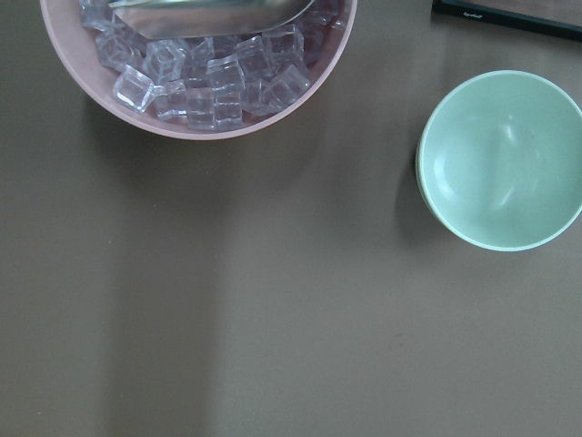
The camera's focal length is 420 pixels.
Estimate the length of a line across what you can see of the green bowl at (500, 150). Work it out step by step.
Physical size ≈ 13.4 cm
Edge pixels: (499, 71), (499, 249)
Apparent size = 249 - 71 = 178 px
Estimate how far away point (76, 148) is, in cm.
35.4
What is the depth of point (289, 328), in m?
0.36
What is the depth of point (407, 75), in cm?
36.7
